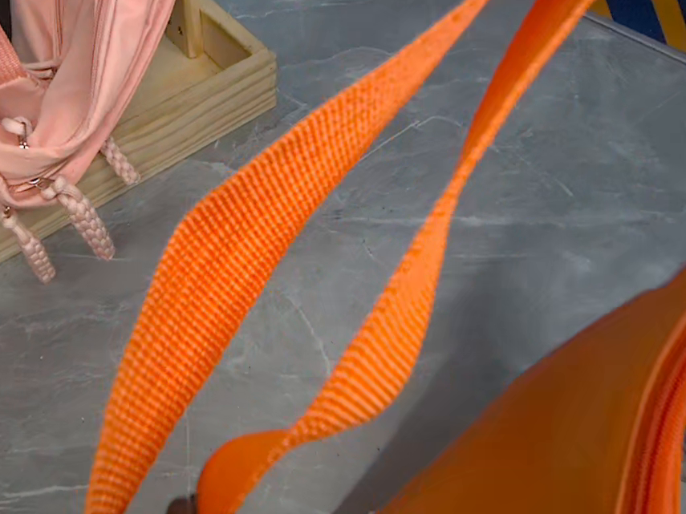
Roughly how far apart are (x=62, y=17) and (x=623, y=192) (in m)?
0.44

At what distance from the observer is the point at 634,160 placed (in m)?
0.49

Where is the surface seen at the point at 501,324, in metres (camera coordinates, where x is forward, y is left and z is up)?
(0.399, -0.098, -0.041)

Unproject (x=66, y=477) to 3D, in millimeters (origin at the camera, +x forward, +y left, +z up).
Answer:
(299, 164, -125)

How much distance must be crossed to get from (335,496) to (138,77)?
0.25 m

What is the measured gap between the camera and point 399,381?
0.09 metres

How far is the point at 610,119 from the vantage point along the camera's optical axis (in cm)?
51.7

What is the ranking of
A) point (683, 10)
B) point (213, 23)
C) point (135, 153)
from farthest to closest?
point (683, 10) > point (213, 23) > point (135, 153)

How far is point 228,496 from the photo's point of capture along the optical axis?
0.08m

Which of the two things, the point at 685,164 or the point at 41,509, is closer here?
the point at 41,509

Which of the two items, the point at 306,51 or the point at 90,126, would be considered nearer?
the point at 90,126

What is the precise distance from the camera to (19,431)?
307mm

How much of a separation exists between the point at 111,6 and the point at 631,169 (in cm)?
40.9

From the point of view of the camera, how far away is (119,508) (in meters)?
0.09

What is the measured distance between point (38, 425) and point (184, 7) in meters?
0.35

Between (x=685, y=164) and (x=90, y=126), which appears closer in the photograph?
(x=90, y=126)

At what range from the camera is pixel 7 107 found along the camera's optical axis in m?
0.31

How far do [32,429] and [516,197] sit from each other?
382 mm

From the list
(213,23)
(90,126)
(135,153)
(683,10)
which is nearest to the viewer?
(90,126)

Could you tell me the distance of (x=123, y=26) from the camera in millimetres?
272

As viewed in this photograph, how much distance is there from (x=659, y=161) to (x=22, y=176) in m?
0.47

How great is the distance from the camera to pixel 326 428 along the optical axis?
0.09 meters

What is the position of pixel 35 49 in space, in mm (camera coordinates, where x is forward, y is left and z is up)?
(343, 220, 141)
